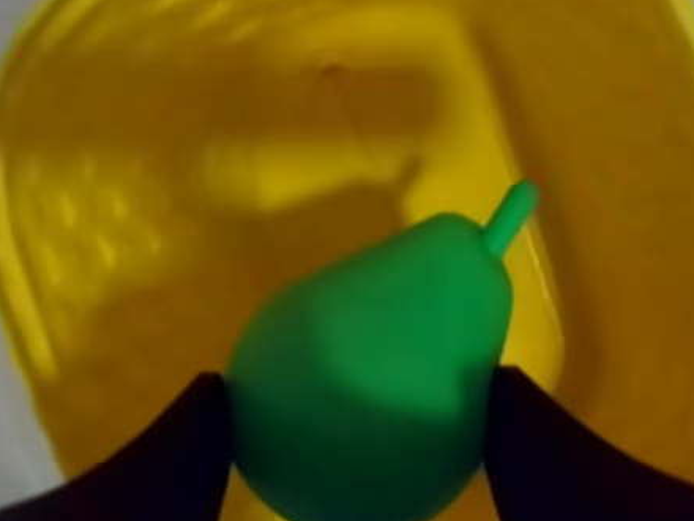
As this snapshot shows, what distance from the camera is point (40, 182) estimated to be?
0.174 m

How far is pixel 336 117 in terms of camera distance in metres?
0.241

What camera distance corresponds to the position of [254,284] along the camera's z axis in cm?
25.0

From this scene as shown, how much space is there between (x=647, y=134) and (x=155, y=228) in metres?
0.173

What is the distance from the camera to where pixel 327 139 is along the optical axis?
0.243 meters

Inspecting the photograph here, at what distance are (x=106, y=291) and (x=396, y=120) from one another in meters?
0.127

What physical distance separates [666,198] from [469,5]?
0.373ft

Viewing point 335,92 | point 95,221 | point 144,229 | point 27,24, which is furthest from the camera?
point 335,92

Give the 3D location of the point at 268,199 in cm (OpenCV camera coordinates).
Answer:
(-3.2, -2.5, 24.8)

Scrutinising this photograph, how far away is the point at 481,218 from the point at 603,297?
2.23 inches

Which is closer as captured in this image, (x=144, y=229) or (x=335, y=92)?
(x=144, y=229)

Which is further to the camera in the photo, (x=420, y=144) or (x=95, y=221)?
(x=420, y=144)

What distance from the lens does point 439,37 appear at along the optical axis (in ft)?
0.749

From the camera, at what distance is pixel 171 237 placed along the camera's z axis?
0.230 m

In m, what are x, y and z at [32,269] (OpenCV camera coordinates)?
(-0.094, 0.003, 0.165)

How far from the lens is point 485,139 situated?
23.2 cm

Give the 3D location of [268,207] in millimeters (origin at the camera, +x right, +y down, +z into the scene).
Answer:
(-32, -22, 249)

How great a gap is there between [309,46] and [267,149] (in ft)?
0.149

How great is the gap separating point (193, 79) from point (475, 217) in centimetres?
12.0

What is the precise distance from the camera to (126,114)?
0.201 metres

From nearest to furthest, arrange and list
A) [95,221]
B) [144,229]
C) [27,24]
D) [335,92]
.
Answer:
[27,24] → [95,221] → [144,229] → [335,92]

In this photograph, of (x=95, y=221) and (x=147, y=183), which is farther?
(x=147, y=183)

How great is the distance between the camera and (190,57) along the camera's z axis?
0.208m
